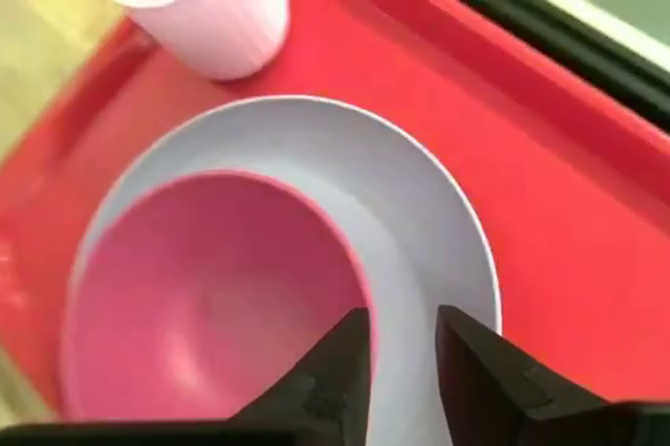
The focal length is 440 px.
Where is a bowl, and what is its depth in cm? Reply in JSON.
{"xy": [201, 316], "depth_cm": 25.7}
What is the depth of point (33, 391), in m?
0.305
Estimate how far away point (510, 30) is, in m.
0.263
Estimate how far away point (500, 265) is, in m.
0.254
